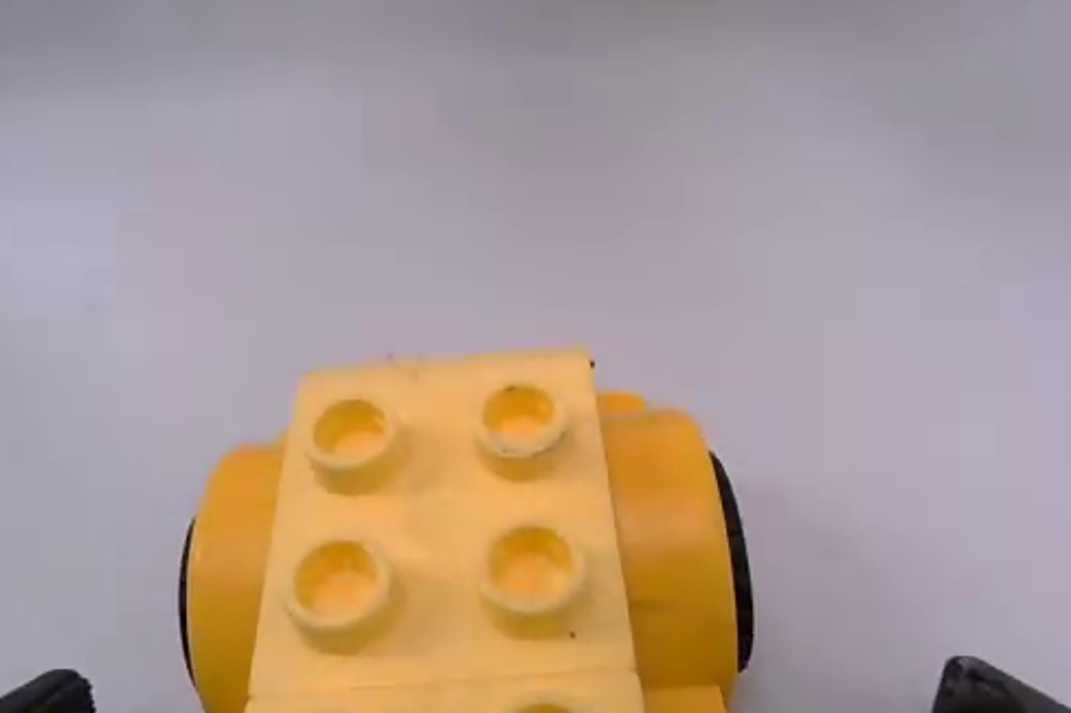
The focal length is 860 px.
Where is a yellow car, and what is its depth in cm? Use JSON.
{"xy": [440, 619], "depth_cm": 7.0}
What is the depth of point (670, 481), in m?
0.09
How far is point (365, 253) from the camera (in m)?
0.17
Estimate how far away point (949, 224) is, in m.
0.16
